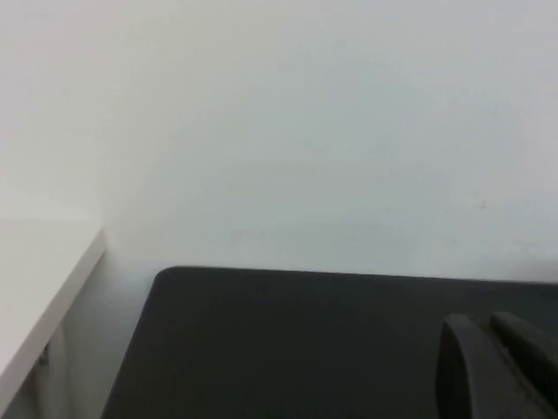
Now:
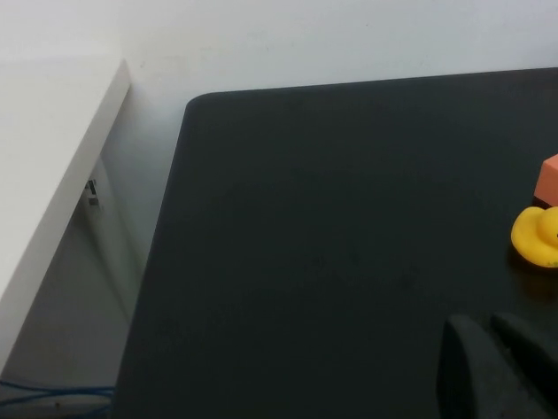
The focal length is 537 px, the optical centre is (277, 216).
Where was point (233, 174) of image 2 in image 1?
[192, 353]
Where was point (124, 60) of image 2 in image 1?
[102, 229]
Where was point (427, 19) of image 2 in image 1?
[385, 224]
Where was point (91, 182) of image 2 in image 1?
[46, 341]
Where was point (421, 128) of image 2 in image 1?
[376, 324]
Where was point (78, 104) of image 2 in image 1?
[51, 266]
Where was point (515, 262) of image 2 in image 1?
out of view
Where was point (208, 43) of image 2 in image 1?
[186, 222]
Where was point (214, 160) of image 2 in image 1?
[175, 336]
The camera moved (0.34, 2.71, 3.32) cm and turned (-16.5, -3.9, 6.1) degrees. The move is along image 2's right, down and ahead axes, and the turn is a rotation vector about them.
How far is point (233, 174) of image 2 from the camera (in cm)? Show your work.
Match in image 1: (192, 353)
Lens distortion: small
With the camera's turn undone = (192, 353) rotated by (16.5, 3.9, -6.1) degrees = (238, 201)
Disparity in y = 201 - 174 = 27 px
Pixels from centre = 201 - 216 = -15 px
Depth = (focal length * move down - pixels from centre * move ahead) / disparity = (537 * 2.71 - (-15) * 3.32) / 27 = (1455.27 - (-49.8)) / 27 = 1505.07 / 27 = 55.7 cm
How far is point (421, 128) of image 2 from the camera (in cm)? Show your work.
Match in image 1: (376, 324)
Lens distortion: small
With the camera's turn undone = (376, 324) rotated by (16.5, 3.9, -6.1) degrees = (416, 155)
Disparity in y = 155 - 128 = 27 px
Pixels from centre = 155 - 216 = -61 px
Depth = (focal length * move down - pixels from centre * move ahead) / disparity = (537 * 2.71 - (-61) * 3.32) / 27 = (1455.27 - (-202.52)) / 27 = 1657.79 / 27 = 61.4 cm
